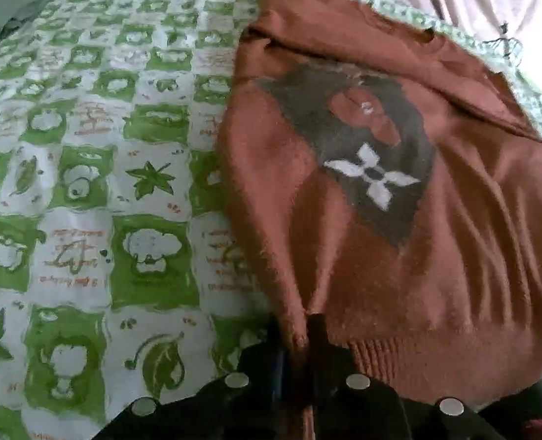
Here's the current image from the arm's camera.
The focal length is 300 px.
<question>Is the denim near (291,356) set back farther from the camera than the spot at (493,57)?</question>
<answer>Denim not visible</answer>
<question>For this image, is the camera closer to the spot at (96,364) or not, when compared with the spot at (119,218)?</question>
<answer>Yes</answer>
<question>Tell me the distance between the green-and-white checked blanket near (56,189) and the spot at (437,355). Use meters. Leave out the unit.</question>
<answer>0.217</answer>
